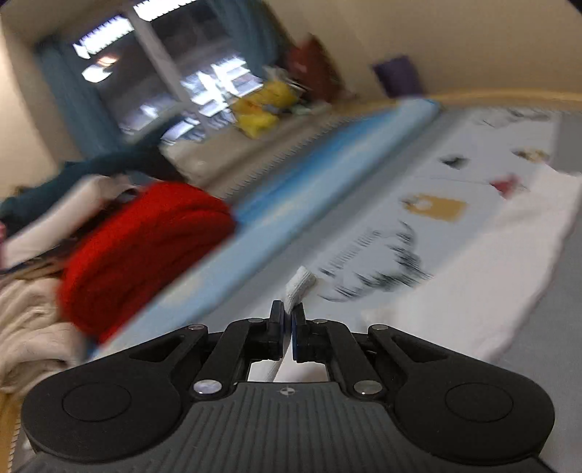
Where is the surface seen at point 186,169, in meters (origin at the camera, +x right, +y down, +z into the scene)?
(-0.446, -0.327, 1.098)

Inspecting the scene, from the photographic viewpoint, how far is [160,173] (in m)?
0.802

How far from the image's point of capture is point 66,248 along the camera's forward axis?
61.4 cm

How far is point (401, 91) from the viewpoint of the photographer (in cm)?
108.7

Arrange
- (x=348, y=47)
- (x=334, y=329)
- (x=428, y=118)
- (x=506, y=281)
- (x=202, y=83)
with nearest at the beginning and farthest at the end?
(x=334, y=329) < (x=506, y=281) < (x=428, y=118) < (x=348, y=47) < (x=202, y=83)

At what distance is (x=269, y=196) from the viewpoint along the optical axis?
0.883m

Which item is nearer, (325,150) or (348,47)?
(325,150)

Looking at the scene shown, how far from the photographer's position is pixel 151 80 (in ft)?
5.232

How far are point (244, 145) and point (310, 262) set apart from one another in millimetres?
906

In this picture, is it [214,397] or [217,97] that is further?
[217,97]

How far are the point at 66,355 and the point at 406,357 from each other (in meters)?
0.854

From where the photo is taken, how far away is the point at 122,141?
1502 mm

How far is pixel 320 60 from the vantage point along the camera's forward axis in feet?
3.832

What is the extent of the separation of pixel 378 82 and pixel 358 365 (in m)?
1.464

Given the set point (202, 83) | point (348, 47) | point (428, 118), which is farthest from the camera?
point (202, 83)

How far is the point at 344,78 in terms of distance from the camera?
4.191 ft

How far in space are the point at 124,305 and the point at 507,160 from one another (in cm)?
98.1

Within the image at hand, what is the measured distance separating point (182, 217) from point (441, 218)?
1.887ft

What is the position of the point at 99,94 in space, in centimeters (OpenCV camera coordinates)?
(-140.9, -111.5, 143.9)

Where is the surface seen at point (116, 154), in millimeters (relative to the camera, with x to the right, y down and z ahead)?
(-551, -288, 716)

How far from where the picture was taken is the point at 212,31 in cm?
161.3

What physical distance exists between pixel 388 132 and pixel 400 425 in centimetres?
82.3
